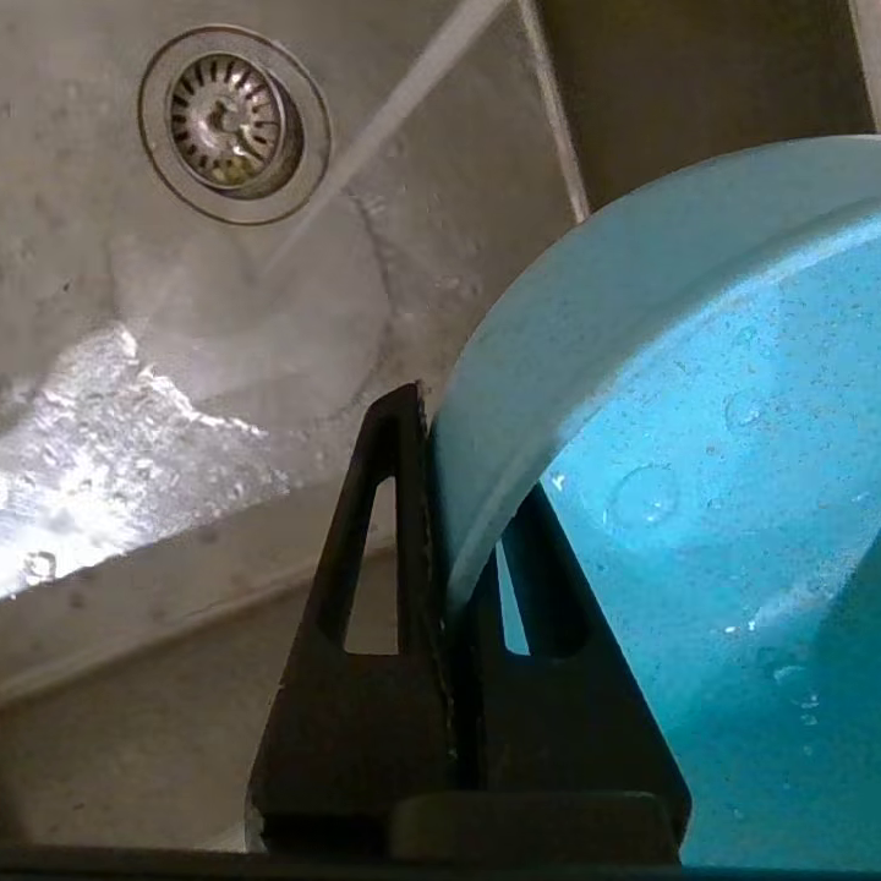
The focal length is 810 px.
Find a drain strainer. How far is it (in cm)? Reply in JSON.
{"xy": [231, 111], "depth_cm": 47.1}
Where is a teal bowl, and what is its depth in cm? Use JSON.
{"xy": [797, 371], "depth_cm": 14.3}
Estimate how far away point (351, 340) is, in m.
0.499
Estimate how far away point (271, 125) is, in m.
0.481
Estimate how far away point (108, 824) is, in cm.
26.2
